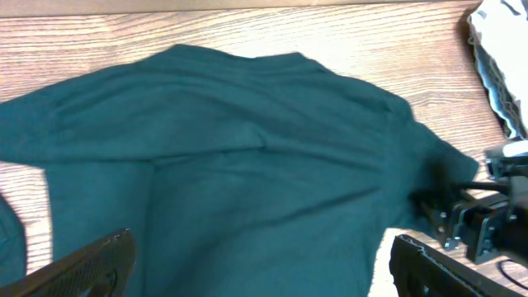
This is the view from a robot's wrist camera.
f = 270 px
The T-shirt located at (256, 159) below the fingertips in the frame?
No.
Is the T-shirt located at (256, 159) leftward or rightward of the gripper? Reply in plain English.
Looks like left.
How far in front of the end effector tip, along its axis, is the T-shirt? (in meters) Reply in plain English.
Still 0.249 meters.
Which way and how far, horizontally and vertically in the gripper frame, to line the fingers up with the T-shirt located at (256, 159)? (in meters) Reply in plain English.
You'd move 0.011 meters left and 0.100 meters down.
